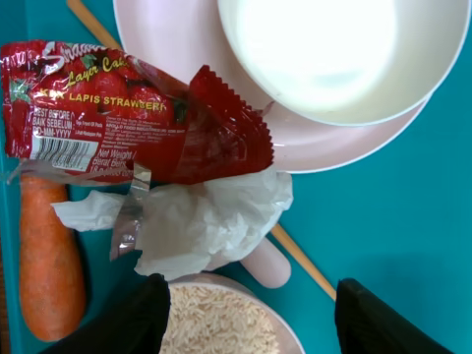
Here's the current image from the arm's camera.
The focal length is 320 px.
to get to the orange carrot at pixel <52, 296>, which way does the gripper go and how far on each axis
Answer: left: 101mm, down: 52mm, forward: 46mm
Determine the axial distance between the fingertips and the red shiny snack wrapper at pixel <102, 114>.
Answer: approx. 85mm
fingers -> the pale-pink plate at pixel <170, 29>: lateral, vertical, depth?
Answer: left: 45mm, up: 68mm, forward: 121mm
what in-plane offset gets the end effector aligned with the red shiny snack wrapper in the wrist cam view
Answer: left: 75mm, up: 31mm
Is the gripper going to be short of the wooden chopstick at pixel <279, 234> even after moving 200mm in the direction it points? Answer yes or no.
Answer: no
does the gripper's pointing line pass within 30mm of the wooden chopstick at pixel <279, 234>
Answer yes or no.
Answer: no
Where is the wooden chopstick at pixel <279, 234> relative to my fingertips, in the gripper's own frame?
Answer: right: 17mm, down: 44mm, forward: 89mm
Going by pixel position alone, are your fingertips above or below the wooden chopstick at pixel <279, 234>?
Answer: below
